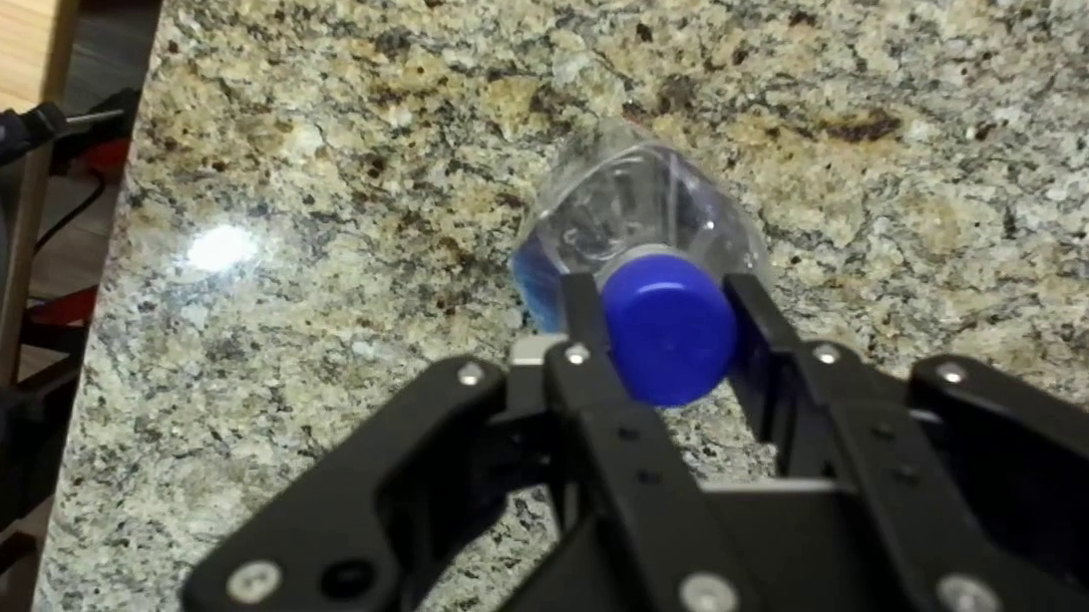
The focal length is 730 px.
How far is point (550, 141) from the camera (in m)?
0.323
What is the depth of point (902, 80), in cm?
30.8
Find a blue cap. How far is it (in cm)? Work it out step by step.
Pixel: (668, 311)
Opposite edges: (659, 254), (685, 402)
Size in the image = √((685 - 659)² + (402 - 254)²) = 150 px
Physical size ≈ 3.3 cm
Distance = focal length · physical size / size in the image = 730 · 3.3 / 150 = 16.1 cm
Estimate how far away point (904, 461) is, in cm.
9.2
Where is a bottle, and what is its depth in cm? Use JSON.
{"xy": [632, 221], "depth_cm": 19.3}
